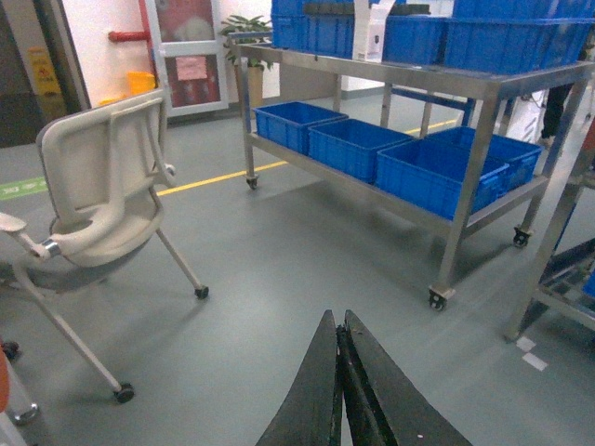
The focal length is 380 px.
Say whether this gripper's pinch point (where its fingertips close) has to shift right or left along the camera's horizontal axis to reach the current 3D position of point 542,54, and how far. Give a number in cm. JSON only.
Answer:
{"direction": "right", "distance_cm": 80.5}

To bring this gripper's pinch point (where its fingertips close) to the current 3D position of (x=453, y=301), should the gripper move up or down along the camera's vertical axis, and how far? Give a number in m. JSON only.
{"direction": "down", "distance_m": 0.269}

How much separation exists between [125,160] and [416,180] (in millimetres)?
1031

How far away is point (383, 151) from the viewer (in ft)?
5.358

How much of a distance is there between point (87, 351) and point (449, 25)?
5.495 ft

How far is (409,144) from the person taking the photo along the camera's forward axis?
68.16 inches

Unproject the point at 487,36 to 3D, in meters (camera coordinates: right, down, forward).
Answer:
(0.645, -0.702, 1.327)

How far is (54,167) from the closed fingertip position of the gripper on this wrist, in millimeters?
927

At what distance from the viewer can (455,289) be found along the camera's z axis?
1667 millimetres

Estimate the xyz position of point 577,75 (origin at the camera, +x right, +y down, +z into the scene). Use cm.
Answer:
(102.3, -59.7, 141.0)

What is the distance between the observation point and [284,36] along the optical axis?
6.625 ft

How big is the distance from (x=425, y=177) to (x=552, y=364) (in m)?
0.807

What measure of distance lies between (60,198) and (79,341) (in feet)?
1.503

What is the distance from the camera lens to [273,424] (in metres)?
0.064

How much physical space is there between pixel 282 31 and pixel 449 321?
1.690 m

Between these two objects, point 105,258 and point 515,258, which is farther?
point 515,258

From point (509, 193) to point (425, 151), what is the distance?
1.339 ft

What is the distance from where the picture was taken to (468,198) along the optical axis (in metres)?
1.277

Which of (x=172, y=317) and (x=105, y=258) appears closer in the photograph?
(x=105, y=258)

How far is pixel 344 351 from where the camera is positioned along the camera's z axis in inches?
3.41

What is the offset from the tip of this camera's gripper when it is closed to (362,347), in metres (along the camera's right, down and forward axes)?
(0.004, 0.003, -0.016)

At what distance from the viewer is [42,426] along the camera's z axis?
1112mm

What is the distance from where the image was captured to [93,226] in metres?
0.952

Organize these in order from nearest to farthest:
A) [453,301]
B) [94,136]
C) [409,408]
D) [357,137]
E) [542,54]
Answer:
[409,408]
[94,136]
[542,54]
[453,301]
[357,137]

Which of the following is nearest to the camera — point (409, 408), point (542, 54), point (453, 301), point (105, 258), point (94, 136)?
point (409, 408)

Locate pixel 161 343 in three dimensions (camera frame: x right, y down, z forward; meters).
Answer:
(-0.536, 0.409, 1.388)

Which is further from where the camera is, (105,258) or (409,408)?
(105,258)
